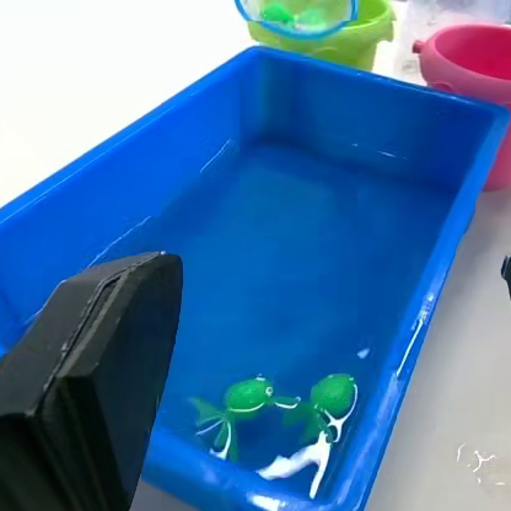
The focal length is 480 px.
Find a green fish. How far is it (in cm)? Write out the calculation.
Location: (333, 396)
Edges: (299, 439), (354, 382)
Apparent span = √((354 − 299)² + (439 − 382)²) = 79 px
Real span ≈ 3.6 cm
Depth = focal length × real span ÷ apparent span = 480 × 3.6 ÷ 79 = 21.9 cm
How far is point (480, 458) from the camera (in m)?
0.23
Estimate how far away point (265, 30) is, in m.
0.40
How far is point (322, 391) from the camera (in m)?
0.22
